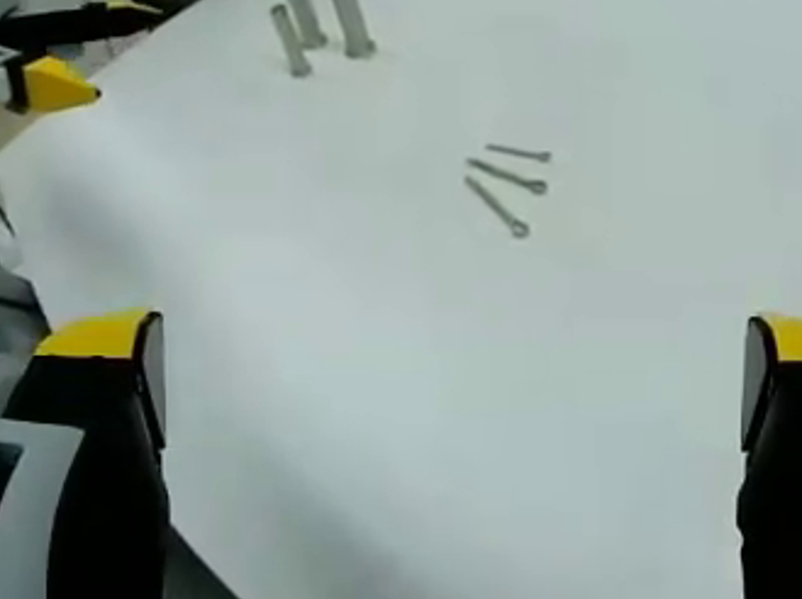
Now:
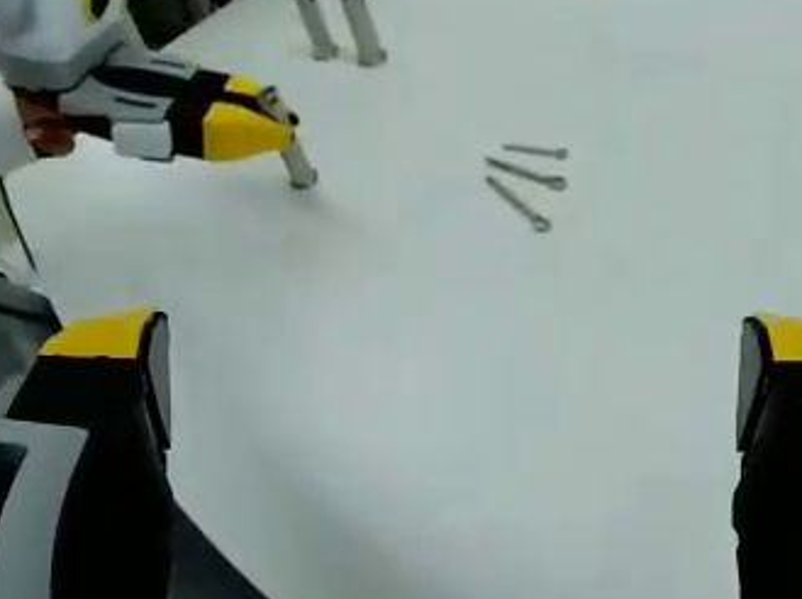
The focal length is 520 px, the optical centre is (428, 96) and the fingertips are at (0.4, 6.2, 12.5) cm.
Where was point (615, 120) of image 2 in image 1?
[603, 122]
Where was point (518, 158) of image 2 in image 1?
[500, 159]
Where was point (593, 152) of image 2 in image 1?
[579, 154]
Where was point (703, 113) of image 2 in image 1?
[694, 118]
